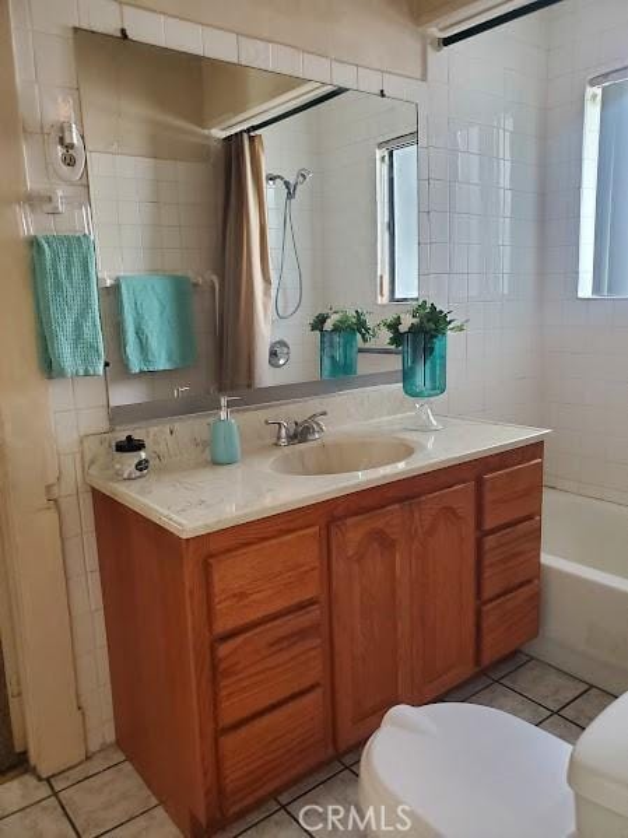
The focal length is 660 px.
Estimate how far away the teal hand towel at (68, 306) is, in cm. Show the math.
Edges: (60, 233), (73, 378)
Actual span ≈ 36.5 cm
Apparent span = √((73 - 60)² + (378 - 233)²) = 146 px
Depth = focal length × actual span / apparent span = 660 × 36.5 / 146 = 165.0 cm
